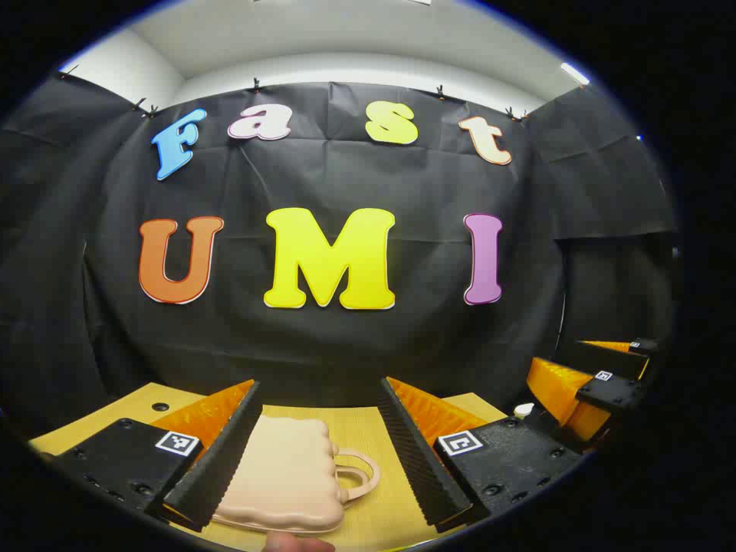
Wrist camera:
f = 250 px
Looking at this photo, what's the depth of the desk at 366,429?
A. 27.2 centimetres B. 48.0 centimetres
B
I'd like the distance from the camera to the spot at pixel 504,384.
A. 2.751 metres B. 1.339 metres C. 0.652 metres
C
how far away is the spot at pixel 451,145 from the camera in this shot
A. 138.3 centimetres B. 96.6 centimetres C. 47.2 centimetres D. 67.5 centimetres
D
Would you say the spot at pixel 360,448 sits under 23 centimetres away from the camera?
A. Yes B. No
B
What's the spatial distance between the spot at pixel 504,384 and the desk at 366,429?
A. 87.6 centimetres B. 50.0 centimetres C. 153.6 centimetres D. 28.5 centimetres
B
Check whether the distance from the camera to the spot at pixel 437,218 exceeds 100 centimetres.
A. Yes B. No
B
